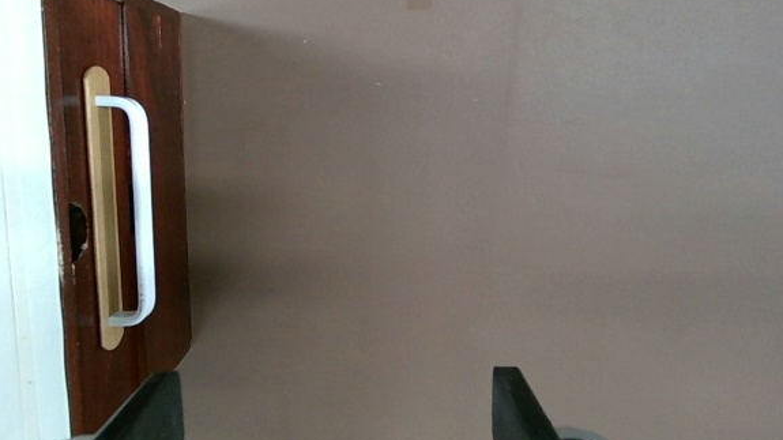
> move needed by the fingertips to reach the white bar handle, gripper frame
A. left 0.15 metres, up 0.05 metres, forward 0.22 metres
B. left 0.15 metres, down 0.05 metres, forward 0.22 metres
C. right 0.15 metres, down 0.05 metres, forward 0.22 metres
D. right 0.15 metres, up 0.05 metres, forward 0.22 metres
A
